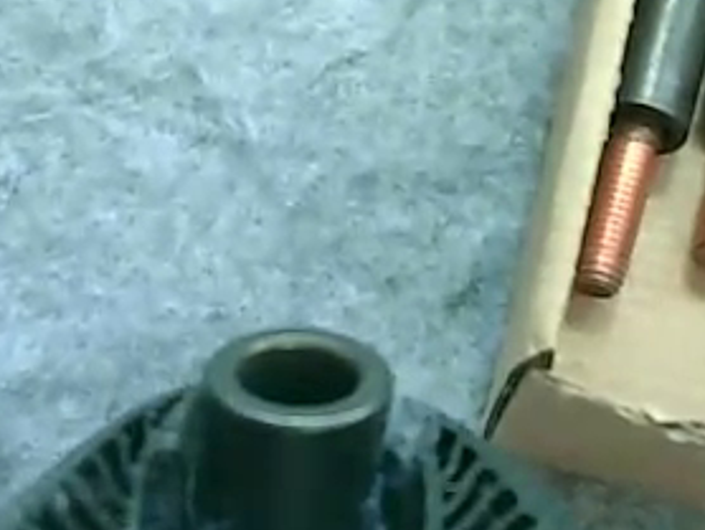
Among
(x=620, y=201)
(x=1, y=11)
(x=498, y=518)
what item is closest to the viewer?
(x=498, y=518)

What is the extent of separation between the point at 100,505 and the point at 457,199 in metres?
0.12

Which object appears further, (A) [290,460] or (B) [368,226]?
(B) [368,226]

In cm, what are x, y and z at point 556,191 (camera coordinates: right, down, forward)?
(2.8, -1.0, 15.7)

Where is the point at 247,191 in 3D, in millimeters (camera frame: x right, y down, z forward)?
(-19, -14, 209)

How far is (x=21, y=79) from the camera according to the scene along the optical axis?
217 millimetres

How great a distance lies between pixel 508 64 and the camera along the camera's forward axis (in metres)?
0.22

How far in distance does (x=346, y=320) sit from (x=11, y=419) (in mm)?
58

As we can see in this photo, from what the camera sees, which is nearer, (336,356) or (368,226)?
(336,356)

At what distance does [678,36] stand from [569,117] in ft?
0.15

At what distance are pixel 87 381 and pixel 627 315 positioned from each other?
94mm

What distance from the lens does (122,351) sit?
0.646ft

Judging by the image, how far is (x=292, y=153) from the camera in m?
0.21

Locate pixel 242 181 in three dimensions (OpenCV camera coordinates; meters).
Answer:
(-0.020, -0.015, 0.210)

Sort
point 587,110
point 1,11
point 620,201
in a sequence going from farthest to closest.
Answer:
point 1,11
point 620,201
point 587,110

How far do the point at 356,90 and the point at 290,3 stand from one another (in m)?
0.02

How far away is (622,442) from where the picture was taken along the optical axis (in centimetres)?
15.9

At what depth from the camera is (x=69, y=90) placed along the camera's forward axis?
216 millimetres

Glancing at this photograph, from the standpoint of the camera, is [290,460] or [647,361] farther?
[647,361]

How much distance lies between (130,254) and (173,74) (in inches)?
1.50

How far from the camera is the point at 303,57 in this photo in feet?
0.72

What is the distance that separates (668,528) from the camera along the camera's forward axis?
0.617ft

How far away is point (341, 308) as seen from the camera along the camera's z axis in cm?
20.1
